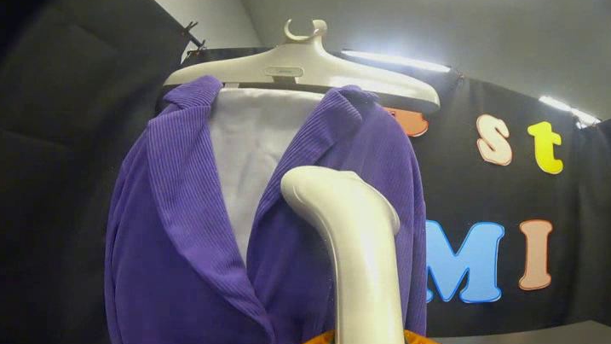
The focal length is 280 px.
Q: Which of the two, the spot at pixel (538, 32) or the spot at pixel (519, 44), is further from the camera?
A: The spot at pixel (519, 44) is further.
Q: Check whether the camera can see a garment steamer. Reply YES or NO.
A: YES.
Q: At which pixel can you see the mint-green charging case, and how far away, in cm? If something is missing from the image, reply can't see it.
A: can't see it
